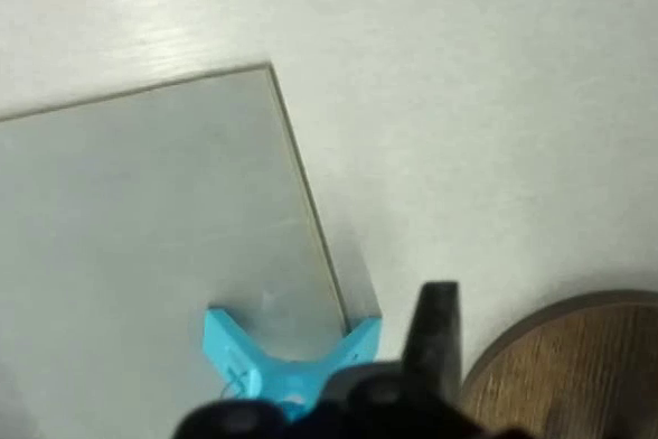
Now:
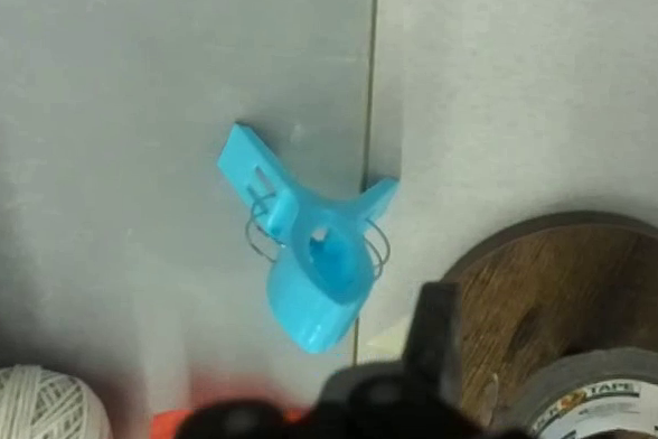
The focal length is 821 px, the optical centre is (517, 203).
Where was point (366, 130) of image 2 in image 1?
[332, 279]
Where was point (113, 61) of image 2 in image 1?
[82, 283]
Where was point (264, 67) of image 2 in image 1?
[218, 250]
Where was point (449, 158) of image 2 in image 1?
[422, 282]
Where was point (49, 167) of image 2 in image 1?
[59, 391]
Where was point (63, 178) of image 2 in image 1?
[74, 398]
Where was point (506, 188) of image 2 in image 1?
[489, 295]
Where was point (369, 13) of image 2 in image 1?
[296, 173]
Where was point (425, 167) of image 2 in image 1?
[402, 297]
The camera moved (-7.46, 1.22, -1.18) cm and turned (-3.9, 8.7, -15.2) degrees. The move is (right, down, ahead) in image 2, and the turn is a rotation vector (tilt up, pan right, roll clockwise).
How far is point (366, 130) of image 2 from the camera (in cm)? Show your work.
Match in image 1: (332, 279)
Lens distortion: small
Corrected for the turn = (332, 279) rotated by (3.9, -8.7, 15.2) degrees = (190, 155)
Parallax in x = 190 − 366 = -176 px
Pixels from centre = 190 − 517 = -327 px
Depth = (focal length × move right − pixels from centre × move ahead) / parallax = (821 × (-7.46) − (-327) × (-1.18)) / (-176) = (-6124.66 − 385.86) / (-176) = -6510.52 / (-176) = 37.0 cm
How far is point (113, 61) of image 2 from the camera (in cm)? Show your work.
Match in image 1: (82, 283)
Lens distortion: small
Corrected for the turn = (82, 283) rotated by (3.9, -8.7, 15.2) degrees = (-91, 87)
Parallax in x = -91 − 113 = -204 px
Pixels from centre = -91 − 517 = -608 px
Depth = (focal length × move right − pixels from centre × move ahead) / parallax = (821 × (-7.46) − (-608) × (-1.18)) / (-204) = (-6124.66 − 717.44) / (-204) = -6842.1 / (-204) = 33.5 cm
